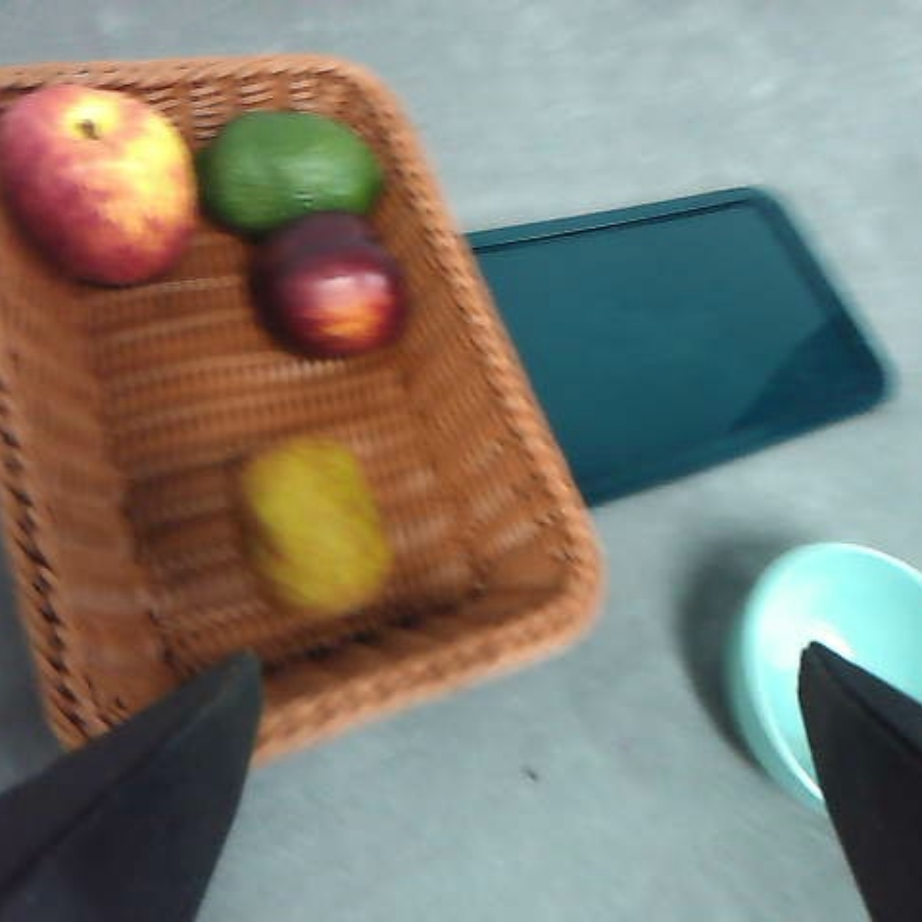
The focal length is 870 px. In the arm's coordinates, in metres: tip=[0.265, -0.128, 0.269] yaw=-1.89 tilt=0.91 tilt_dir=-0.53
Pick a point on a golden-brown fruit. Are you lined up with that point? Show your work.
Golden-brown fruit: pixel (312, 525)
Where the gripper would land, going straight down: (362, 860)
Error right in the picture ≈ -0.035 m
Error up in the picture ≈ 0.104 m
Picture right, in the arm's axes = (cos(yaw), sin(yaw)) = (cos(-1.89), sin(-1.89)) = (-0.314, -0.949)
Picture up, in the arm's axes = (-sin(yaw), cos(yaw)) = (0.949, -0.314)
Move = error right × picture right + error up × picture up = -0.035 × (-0.314, -0.949) + 0.104 × (0.949, -0.314) = (0.110, 0.001) m
Target = tip + move = (0.265, -0.128) + (0.110, 0.001) = (0.375, -0.127) m
Length of the move = √(0.110² + 0.001²) = 0.110 m
Lined up (within 0.02 m)? 0.110 ≥ 0.02, so no
